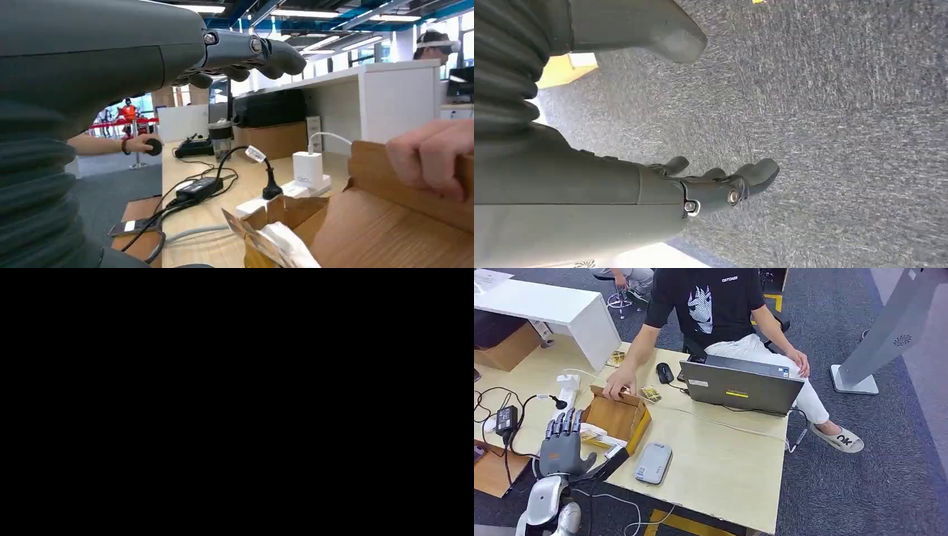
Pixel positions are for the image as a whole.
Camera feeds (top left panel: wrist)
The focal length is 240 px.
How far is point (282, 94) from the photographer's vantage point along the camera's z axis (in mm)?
760

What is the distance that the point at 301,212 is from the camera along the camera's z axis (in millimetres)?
268
